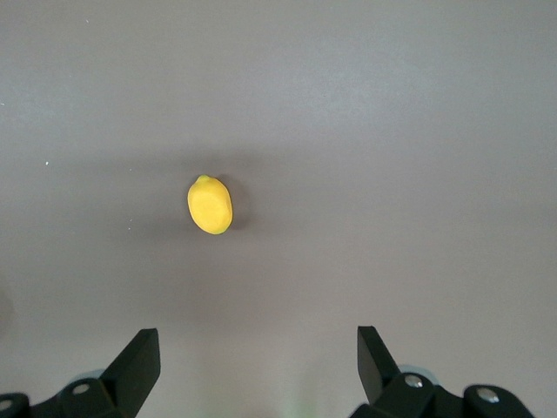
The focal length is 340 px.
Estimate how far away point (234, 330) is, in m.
0.602
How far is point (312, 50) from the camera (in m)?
0.477
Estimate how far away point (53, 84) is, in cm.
49.3
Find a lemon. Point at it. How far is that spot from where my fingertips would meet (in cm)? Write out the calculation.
Where the fingertips would meet: pixel (258, 333), depth ≈ 16.4 cm
Lemon: pixel (210, 204), depth ≈ 48.5 cm
Ahead = object depth − fingertip depth = 48.5 − 16.4 = 32.1 cm
Right of the fingertips ≈ -9.1 cm
Down from the fingertips ≈ -6.9 cm
Total distance = √(ahead² + right² + down²) = √(32.1² + (-9.1)² + (-6.9)²) = 34.1 cm
